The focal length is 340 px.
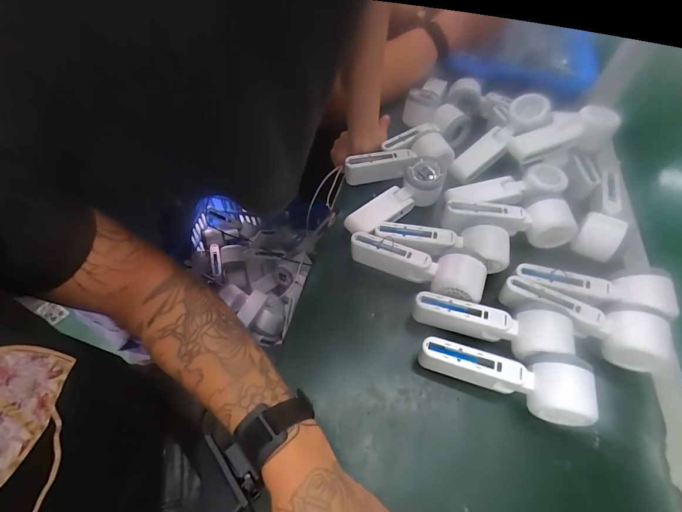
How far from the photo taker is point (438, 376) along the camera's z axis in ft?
1.22

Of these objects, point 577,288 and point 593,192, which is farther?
point 593,192

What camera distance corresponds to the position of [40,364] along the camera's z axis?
242mm

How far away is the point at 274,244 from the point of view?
0.93 metres

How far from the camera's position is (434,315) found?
14.84 inches

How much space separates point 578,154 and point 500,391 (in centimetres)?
36.8

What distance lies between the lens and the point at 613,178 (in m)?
0.47

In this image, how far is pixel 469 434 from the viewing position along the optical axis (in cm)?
33.8

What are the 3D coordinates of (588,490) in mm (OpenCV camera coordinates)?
(229, 217, 315)

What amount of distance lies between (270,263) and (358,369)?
52.2 centimetres

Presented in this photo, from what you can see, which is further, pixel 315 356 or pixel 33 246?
pixel 315 356

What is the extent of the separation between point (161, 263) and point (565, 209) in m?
0.48

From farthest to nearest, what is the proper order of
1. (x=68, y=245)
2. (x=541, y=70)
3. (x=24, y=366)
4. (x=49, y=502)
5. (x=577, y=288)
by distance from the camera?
(x=541, y=70) > (x=49, y=502) > (x=577, y=288) > (x=68, y=245) > (x=24, y=366)

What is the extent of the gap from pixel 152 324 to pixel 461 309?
31.0cm

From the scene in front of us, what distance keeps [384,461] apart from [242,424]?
0.15 m

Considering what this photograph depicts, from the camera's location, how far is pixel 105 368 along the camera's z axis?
1.457 ft

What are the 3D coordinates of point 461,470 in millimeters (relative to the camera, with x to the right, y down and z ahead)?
(114, 202, 322)

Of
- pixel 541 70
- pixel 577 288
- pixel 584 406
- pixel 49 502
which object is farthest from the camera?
pixel 541 70

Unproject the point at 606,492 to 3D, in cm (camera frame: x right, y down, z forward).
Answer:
(24.4, 21.7, 31.2)

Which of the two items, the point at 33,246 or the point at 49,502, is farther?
the point at 49,502

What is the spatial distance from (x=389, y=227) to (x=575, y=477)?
31.4cm

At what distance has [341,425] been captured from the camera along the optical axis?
0.34 m

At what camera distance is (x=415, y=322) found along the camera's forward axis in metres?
0.40
